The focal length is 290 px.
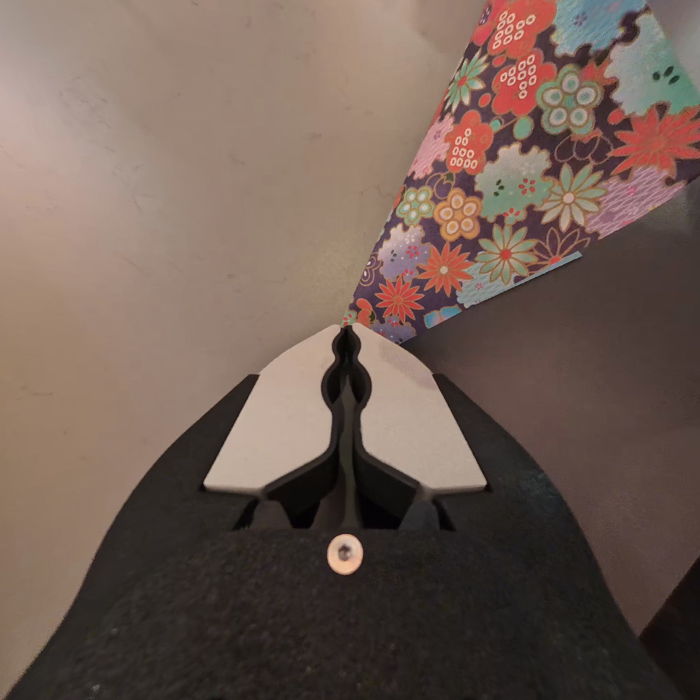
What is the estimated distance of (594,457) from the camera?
0.137m

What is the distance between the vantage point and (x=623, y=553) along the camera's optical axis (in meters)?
0.129

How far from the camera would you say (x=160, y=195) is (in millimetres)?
160

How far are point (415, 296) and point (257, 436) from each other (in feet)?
0.288

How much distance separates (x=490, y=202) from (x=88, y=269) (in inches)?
7.51

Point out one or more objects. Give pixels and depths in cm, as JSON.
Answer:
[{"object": "beige table", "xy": [189, 189], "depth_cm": 16.1}, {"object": "paper", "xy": [530, 170], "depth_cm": 9.6}]

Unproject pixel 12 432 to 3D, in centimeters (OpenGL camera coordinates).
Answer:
(-15.6, -3.8, -13.6)

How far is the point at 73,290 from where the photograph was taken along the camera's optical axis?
0.149 m

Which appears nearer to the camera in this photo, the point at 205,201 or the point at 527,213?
the point at 527,213

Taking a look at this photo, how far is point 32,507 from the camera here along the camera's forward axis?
13.0cm

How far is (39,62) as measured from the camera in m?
0.174

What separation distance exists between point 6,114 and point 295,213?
6.98 inches

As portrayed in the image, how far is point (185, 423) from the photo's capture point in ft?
0.452

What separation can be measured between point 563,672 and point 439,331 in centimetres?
12.2

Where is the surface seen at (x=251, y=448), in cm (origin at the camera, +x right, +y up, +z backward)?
(-2.4, -2.4, -7.1)

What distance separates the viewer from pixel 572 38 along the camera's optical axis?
0.079 meters

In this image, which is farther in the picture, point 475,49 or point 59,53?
point 59,53

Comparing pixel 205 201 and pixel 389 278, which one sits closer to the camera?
pixel 389 278
